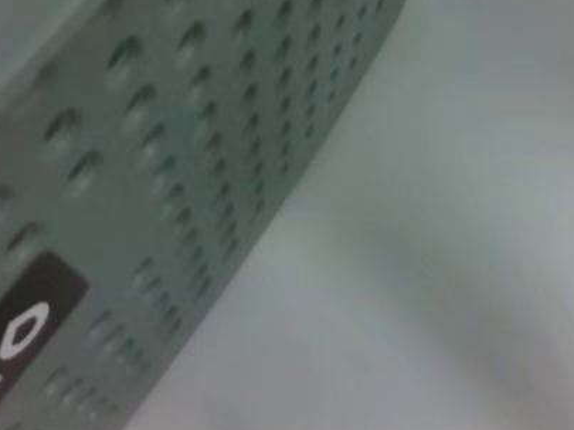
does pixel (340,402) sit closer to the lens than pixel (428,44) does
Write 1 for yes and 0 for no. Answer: 1
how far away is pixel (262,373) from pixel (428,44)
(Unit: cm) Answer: 10.0 centimetres
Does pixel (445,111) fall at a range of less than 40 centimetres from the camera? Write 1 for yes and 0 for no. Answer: 1
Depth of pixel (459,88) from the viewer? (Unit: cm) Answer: 23.3 centimetres
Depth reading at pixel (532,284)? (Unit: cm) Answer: 21.6 centimetres
